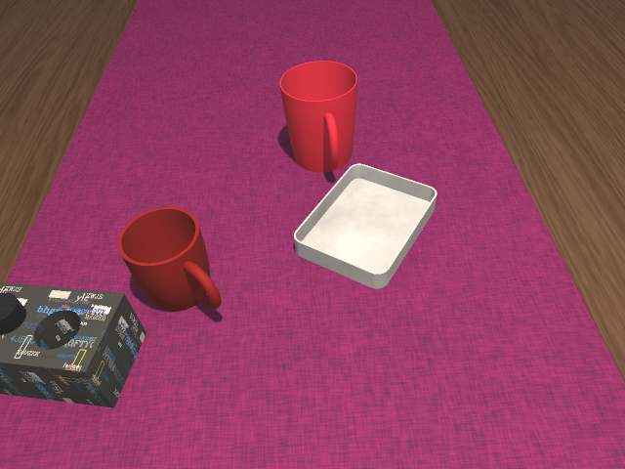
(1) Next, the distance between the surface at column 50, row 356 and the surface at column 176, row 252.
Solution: ~16.4 cm.
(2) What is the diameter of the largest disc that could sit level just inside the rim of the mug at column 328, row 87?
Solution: ~8.7 cm.
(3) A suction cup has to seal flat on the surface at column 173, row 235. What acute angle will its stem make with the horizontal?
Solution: ~3°.
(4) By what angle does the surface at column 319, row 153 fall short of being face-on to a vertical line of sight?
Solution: ~85°.
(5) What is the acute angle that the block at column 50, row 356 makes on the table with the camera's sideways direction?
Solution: ~9°.
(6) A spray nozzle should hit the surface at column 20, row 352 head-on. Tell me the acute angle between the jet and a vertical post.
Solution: ~0°.
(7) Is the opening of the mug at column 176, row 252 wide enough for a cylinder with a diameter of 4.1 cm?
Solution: Yep.
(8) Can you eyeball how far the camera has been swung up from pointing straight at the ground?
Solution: ~43°.
